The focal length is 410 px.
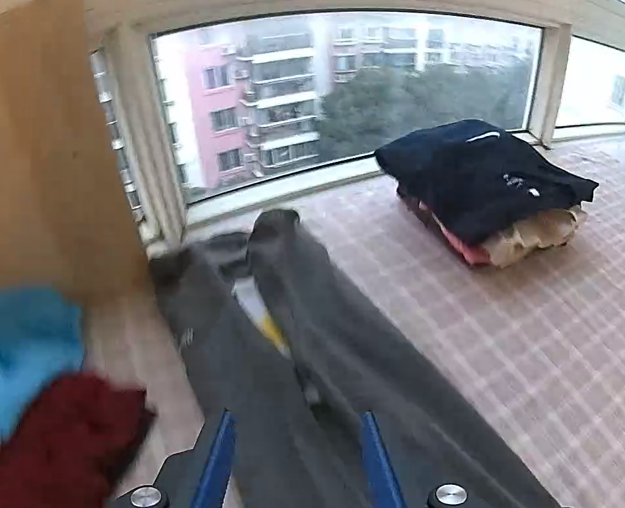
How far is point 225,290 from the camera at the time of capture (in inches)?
18.28

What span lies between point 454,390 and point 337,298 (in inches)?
6.55

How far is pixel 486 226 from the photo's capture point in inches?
18.19

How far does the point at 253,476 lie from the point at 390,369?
0.548 ft

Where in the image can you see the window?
(345, 94)

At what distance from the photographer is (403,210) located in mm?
623

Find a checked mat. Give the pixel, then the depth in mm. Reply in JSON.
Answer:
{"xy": [537, 338], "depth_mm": 418}

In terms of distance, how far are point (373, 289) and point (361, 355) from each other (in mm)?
114

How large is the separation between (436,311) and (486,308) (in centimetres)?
6.6

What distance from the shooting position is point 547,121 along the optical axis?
2.744ft

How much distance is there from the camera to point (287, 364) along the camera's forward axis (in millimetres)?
392

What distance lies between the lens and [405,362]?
38.7 cm

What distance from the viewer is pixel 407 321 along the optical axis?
17.61 inches

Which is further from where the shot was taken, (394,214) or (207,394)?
(394,214)

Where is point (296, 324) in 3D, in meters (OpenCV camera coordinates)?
(-0.017, 0.075, 0.428)

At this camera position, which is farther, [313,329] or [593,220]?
[593,220]

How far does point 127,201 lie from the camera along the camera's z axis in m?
0.44

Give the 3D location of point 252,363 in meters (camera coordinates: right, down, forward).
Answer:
(-0.061, 0.109, 0.393)

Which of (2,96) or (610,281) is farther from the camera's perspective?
(610,281)
